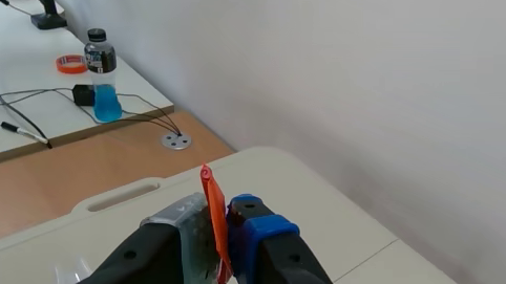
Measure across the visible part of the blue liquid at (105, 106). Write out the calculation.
Actual size: about 9.0 cm
Opposite edges: (99, 86), (111, 121)
Size in pixels = sqrt((111 - 99)^2 + (121 - 86)^2) = 37 px
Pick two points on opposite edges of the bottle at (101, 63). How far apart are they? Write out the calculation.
Actual size: about 22.8 cm
Opposite edges: (96, 28), (111, 120)
Size in pixels = sqrt((111 - 96)^2 + (120 - 28)^2) = 93 px
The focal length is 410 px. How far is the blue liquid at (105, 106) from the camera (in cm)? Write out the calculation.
Depth = focal length * actual size / size in pixels = 410 * 9.0 / 37 = 99.7 cm
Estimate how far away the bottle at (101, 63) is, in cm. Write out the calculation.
Depth = focal length * actual size / size in pixels = 410 * 22.8 / 93 = 100.5 cm
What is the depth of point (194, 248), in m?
0.112
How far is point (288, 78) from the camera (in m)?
0.804
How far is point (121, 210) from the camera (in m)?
0.542
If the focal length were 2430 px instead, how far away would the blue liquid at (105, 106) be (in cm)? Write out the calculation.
Depth = focal length * actual size / size in pixels = 2430 * 9.0 / 37 = 591.1 cm
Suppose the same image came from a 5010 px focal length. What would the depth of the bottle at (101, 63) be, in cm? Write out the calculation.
Depth = focal length * actual size / size in pixels = 5010 * 22.8 / 93 = 1228.3 cm
